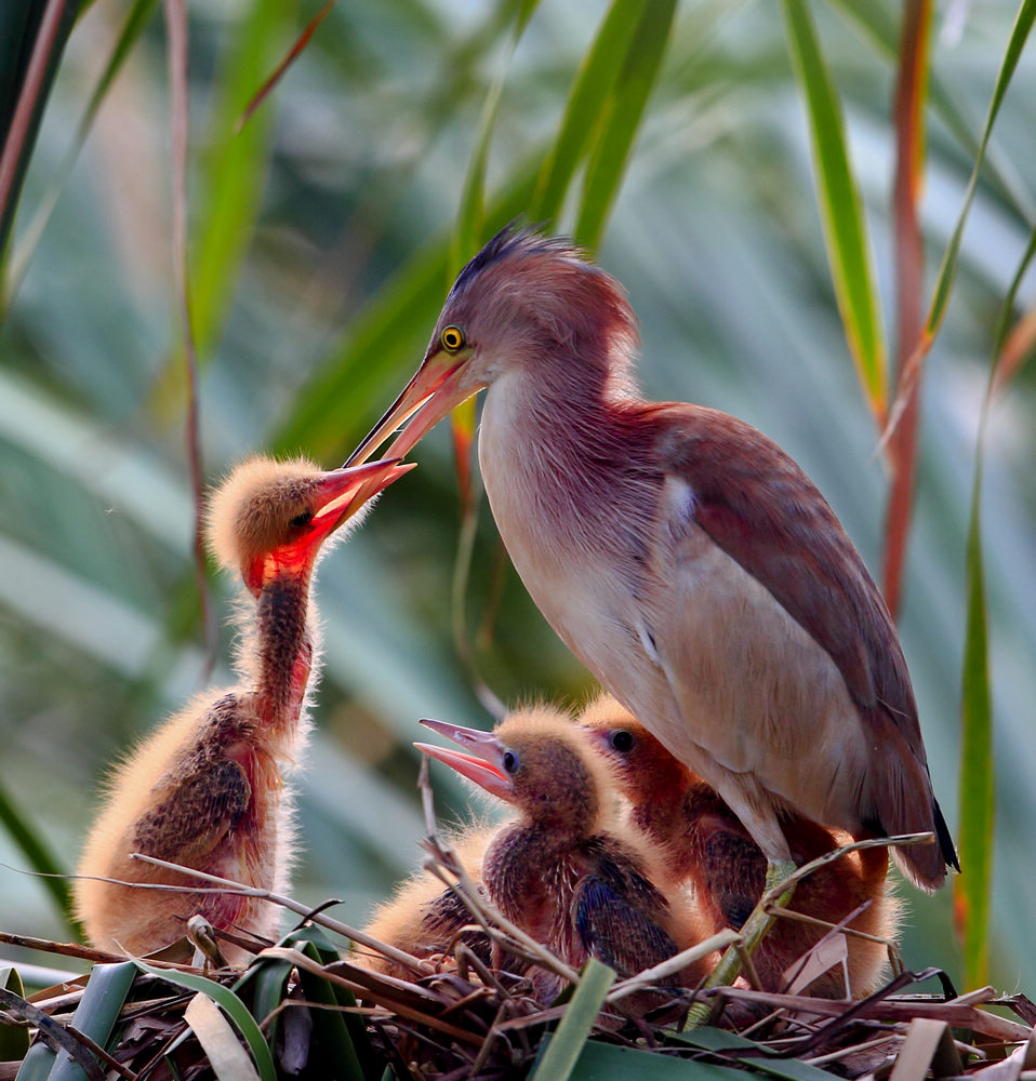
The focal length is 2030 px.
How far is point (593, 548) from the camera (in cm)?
73.4
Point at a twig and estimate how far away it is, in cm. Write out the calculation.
Position in the image: (283, 904)
Opposite edges: (131, 855), (433, 969)
Span in the image = √((433 - 131)² + (969 - 855)²) = 323 px
Actual span ≈ 10.0 cm
Depth = focal length · actual span / span in the image = 2030 · 10.0 / 323 = 62.8 cm
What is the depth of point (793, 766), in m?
0.72
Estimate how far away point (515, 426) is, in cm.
75.4
